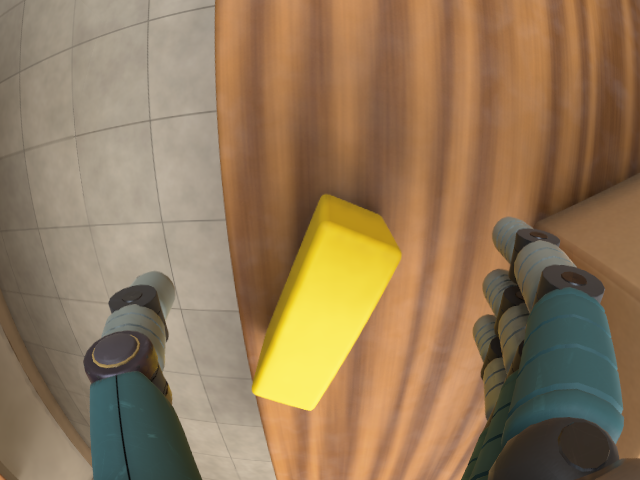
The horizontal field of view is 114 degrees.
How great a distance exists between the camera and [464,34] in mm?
227

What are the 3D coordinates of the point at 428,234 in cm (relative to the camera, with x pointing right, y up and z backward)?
(10.3, 0.5, -29.4)

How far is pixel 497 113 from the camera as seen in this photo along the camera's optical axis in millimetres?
252

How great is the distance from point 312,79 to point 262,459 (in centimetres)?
193.7

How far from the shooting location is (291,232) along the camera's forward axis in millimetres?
296

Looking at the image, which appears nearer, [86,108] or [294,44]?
[294,44]

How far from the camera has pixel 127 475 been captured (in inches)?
2.43

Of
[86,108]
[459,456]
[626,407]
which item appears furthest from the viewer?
[86,108]

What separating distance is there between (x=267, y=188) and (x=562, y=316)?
248mm

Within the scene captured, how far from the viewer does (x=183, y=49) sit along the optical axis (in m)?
0.847

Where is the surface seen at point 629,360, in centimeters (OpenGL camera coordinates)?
(23.8, -9.3, -15.4)

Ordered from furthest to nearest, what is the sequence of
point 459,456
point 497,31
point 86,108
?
point 86,108 > point 459,456 > point 497,31

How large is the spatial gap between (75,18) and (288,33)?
1.249 m

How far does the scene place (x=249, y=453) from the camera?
152.6 centimetres

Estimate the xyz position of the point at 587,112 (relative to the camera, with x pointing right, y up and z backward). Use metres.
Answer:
(0.286, 0.136, -0.242)

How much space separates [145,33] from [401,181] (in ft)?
3.506

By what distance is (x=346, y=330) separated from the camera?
0.742ft

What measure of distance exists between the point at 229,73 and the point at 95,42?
1.093m

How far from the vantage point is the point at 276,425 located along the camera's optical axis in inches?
15.57

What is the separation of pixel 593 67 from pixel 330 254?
0.349m

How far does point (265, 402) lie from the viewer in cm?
37.8

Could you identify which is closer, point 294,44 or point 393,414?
point 294,44

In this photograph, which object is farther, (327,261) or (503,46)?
(503,46)
